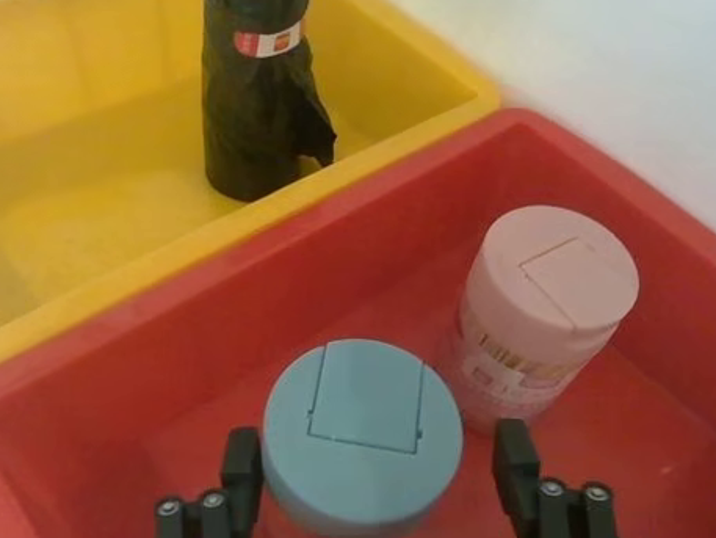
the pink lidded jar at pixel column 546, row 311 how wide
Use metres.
0.046
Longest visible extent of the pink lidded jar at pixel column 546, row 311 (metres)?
0.076
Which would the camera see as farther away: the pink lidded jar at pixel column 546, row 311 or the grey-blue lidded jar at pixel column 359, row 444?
pink lidded jar
